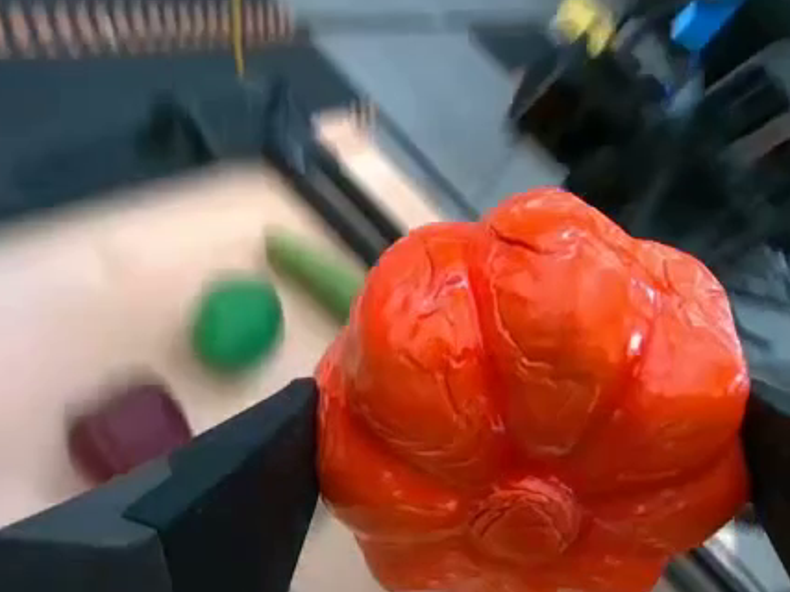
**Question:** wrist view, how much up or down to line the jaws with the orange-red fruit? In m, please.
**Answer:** Up by 0.017 m

